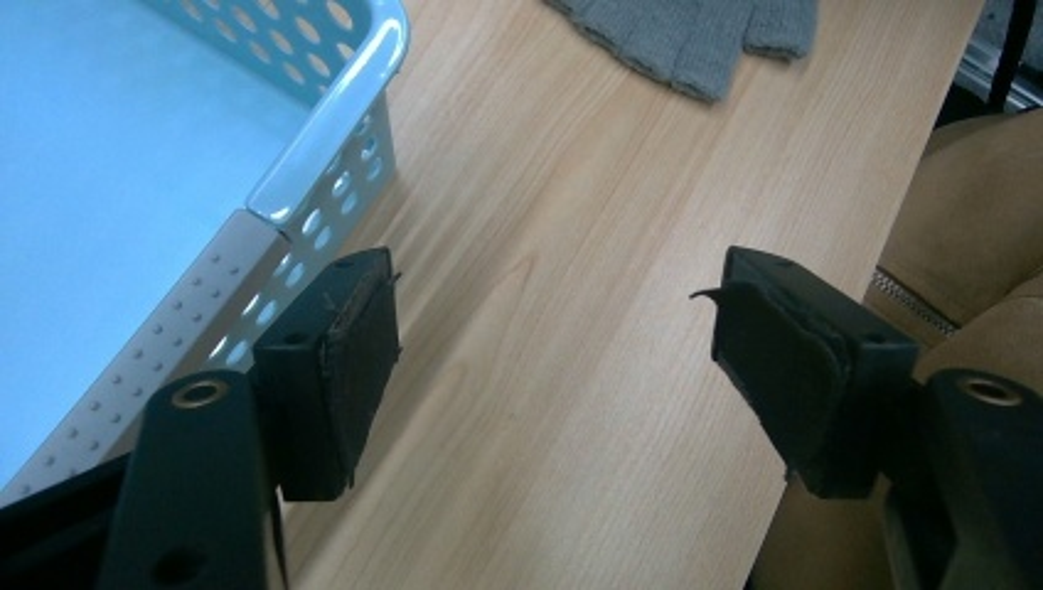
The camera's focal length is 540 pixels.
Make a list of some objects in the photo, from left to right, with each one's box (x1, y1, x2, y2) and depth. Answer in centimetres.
- light blue plastic basket: [0, 0, 408, 506]; 16.5 cm
- gray knitted glove: [546, 0, 817, 101]; 23.0 cm

